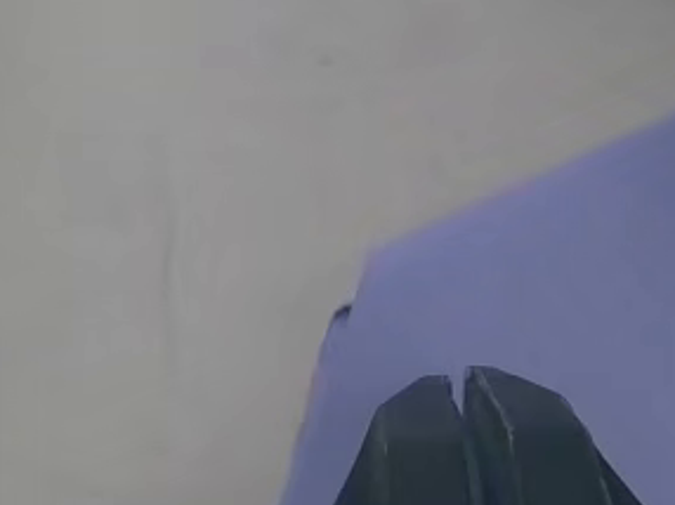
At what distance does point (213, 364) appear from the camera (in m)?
0.106

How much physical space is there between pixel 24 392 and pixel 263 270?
30 millimetres

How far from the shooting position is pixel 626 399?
104mm

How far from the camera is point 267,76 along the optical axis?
0.124 m

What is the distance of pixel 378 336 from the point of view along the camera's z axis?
0.108 m

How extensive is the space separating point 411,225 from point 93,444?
46 millimetres

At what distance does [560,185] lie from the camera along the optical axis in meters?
0.119

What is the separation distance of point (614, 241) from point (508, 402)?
0.041 meters

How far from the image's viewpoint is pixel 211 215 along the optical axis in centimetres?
11.4

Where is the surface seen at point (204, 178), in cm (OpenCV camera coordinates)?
(-1.6, -0.9, 11.7)

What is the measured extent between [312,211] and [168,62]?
1.12 inches

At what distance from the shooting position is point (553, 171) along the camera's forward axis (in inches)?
4.73

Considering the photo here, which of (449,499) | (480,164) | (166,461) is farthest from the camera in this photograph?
(480,164)

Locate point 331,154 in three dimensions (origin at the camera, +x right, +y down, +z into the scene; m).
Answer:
(-0.001, -0.012, 0.119)

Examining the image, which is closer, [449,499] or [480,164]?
[449,499]

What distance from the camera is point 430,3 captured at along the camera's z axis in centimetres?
13.2

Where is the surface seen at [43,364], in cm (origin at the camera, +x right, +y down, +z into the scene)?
(-3.3, 1.3, 10.4)

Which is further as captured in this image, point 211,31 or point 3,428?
point 211,31

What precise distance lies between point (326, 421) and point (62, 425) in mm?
29

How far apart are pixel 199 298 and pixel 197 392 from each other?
0.012 m

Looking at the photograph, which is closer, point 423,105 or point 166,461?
point 166,461

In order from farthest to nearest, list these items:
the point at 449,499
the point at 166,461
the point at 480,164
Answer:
the point at 480,164
the point at 166,461
the point at 449,499

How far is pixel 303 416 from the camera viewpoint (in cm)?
10.4
